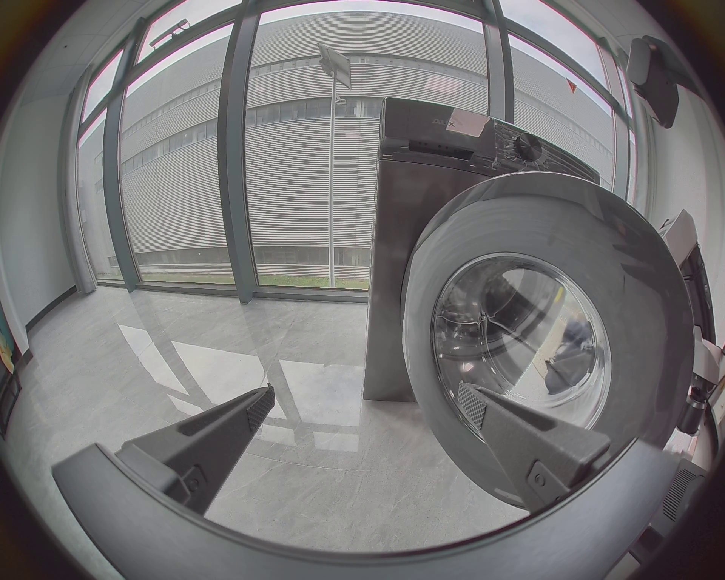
> Of the spot at pixel (390, 464) and the spot at pixel (428, 433), which is a longer way from the camera?
the spot at pixel (428, 433)
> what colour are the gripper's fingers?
dark grey
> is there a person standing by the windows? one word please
no
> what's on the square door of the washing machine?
the door is round, not square, with a glass centre
> Taking the pale grey tiled floor at (225, 339) as the closer one, how much farther is the spot at pixel (310, 251)?
31.5 cm
